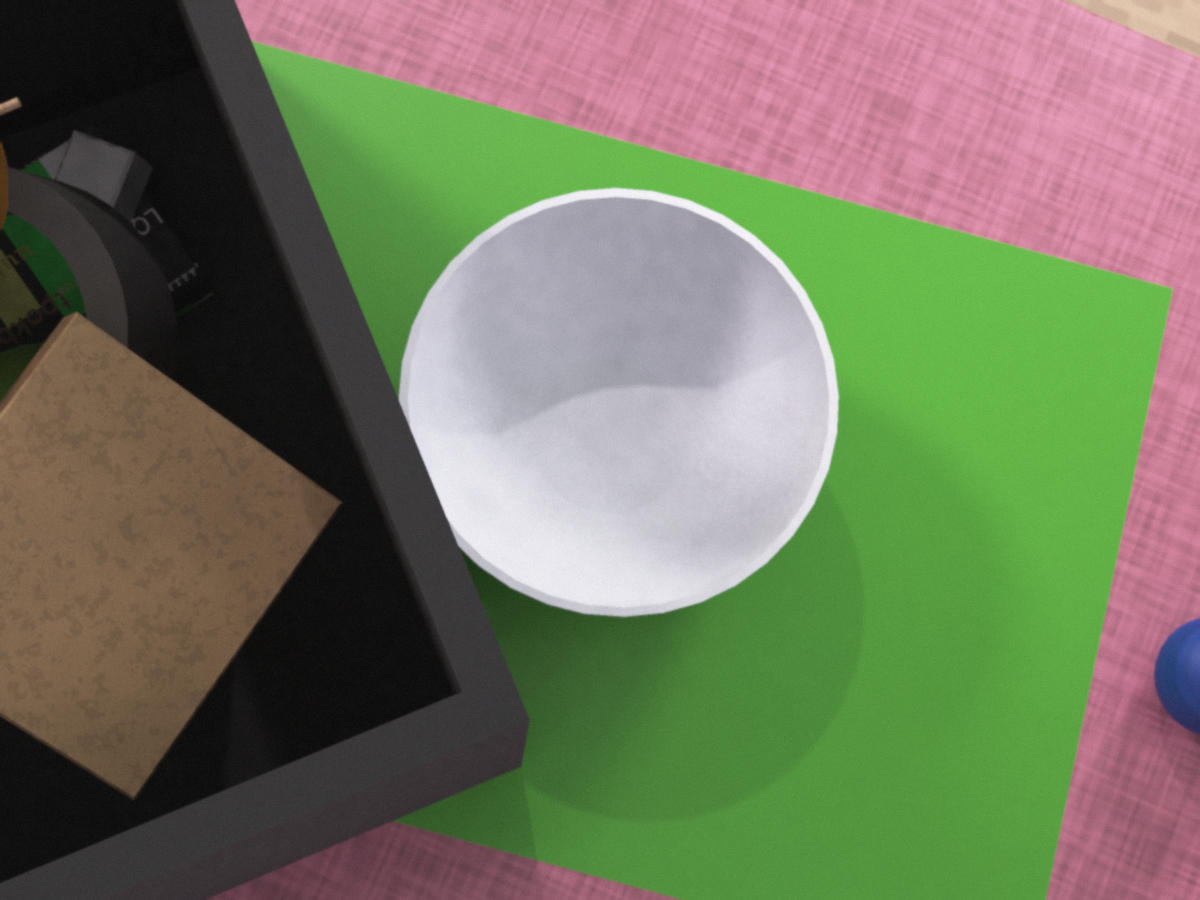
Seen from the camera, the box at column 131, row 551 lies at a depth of 527mm.
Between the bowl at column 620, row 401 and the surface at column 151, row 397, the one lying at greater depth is the bowl at column 620, row 401.
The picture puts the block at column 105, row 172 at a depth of 663mm.
